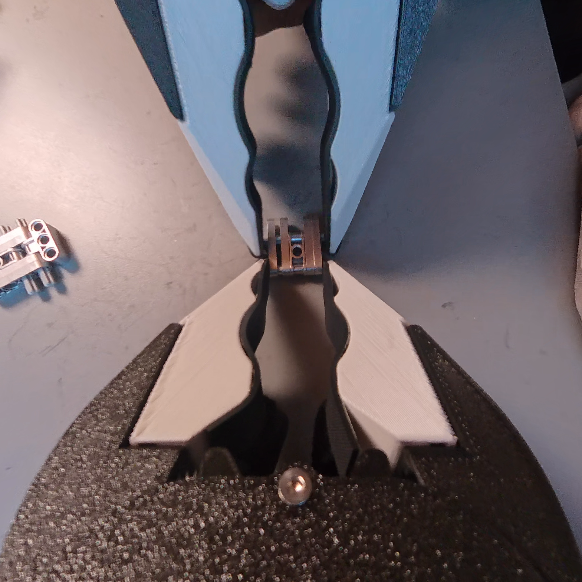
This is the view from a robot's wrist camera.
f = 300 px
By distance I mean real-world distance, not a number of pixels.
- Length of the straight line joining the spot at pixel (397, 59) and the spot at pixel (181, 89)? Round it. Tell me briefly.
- Around 7 cm, point to point.
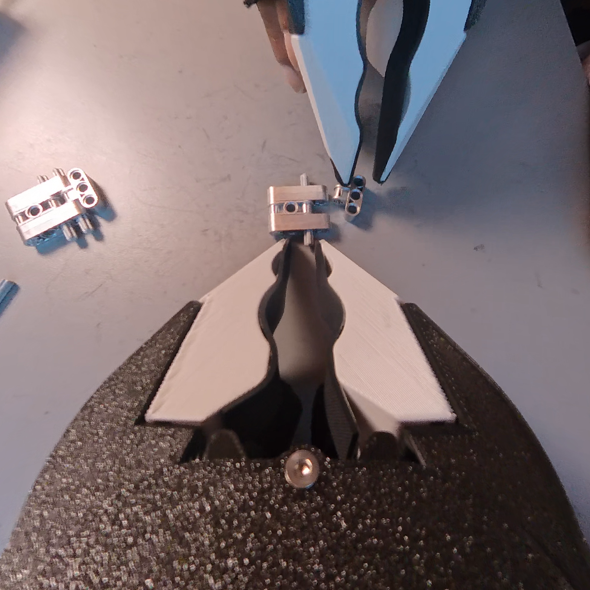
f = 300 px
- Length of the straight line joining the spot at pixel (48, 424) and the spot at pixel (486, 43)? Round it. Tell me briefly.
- Around 31 cm, point to point.
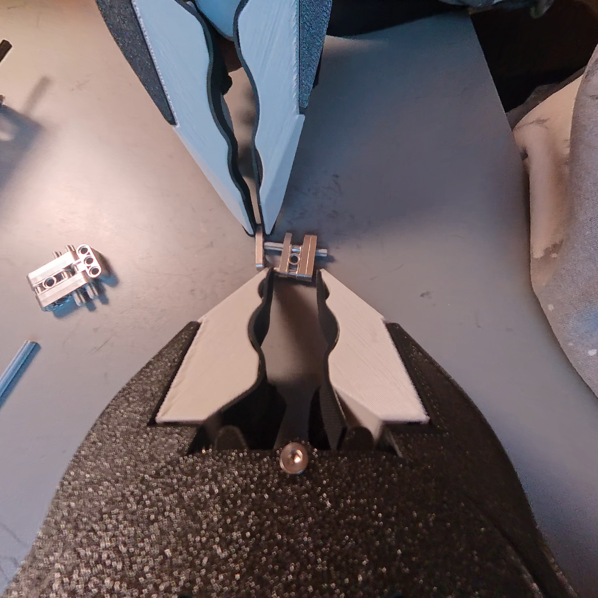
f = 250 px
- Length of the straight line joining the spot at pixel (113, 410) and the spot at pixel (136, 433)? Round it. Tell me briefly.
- Around 1 cm, point to point.
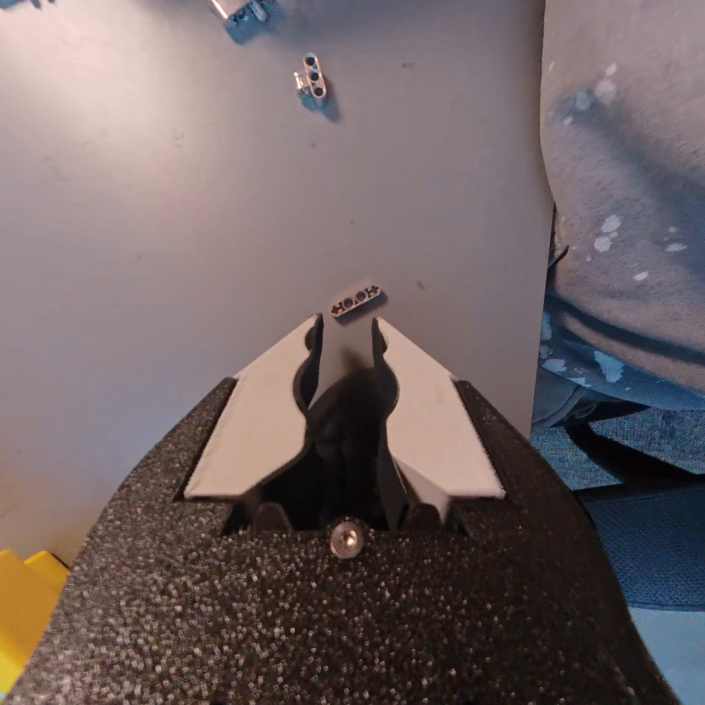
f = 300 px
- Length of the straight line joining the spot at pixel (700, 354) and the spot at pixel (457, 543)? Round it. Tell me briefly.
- Around 19 cm, point to point.
